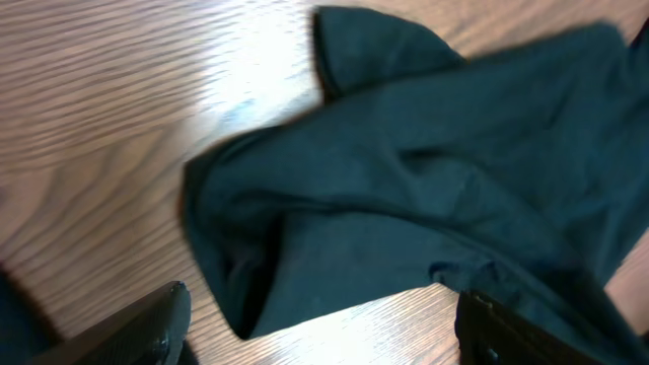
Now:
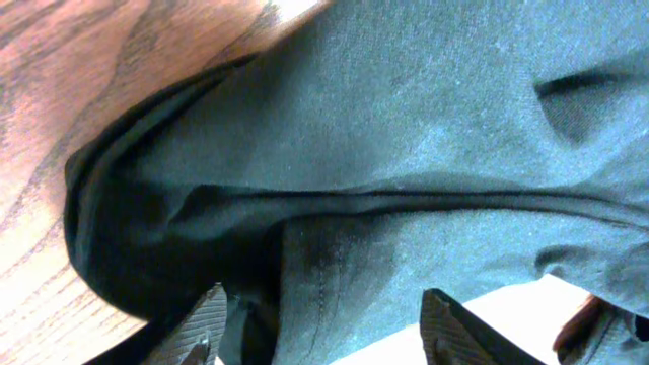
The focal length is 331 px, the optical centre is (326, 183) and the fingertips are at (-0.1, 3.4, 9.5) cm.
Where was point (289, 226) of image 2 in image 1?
[286, 214]
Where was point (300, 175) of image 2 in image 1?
[292, 186]
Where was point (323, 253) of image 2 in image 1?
[302, 232]
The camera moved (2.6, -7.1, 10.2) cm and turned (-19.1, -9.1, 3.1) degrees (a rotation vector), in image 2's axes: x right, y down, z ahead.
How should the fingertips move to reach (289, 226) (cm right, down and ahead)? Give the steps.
In image 1: (286, 214)
Lens distortion: small
Corrected for the turn = (286, 214) rotated by (19.1, 9.1, -3.1) degrees = (338, 103)
Shift in y = 103 - 226 = -123 px
Pixels from centre = 103 - 183 = -80 px
Depth = (focal length * move down - pixels from centre * move ahead) / shift = (331 * (-7.1) - (-80) * 10.2) / (-123) = (-2350.1 - (-816)) / (-123) = -1534.1 / (-123) = 12.5 cm
Right of the camera = (x - centre x) * depth / focal length = (289 - 326) * 12.5 / 331 = -1.4 cm
Down from the camera = (y - centre y) * depth / focal length = (226 - 183) * 12.5 / 331 = 1.6 cm
Offset = (right, down, depth) - fingertips = (-1.4, 1.6, 12.5) - (-0.1, 3.4, 9.5) = (-1.3, -1.8, 3.0) cm
Between the fingers? no
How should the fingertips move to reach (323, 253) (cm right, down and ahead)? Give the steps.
In image 1: (302, 232)
Lens distortion: small
Corrected for the turn = (302, 232) rotated by (19.1, 9.1, -3.1) degrees = (355, 120)
Shift in y = 120 - 253 = -133 px
Pixels from centre = 120 - 183 = -63 px
Depth = (focal length * move down - pixels from centre * move ahead) / shift = (331 * (-7.1) - (-63) * 10.2) / (-133) = (-2350.1 - (-642.6)) / (-133) = -1707.5 / (-133) = 12.8 cm
Right of the camera = (x - centre x) * depth / focal length = (323 - 326) * 12.8 / 331 = -0.1 cm
Down from the camera = (y - centre y) * depth / focal length = (253 - 183) * 12.8 / 331 = 2.7 cm
Offset = (right, down, depth) - fingertips = (-0.1, 2.7, 12.8) - (-0.1, 3.4, 9.5) = (0.0, -0.7, 3.3) cm
Between the fingers? no
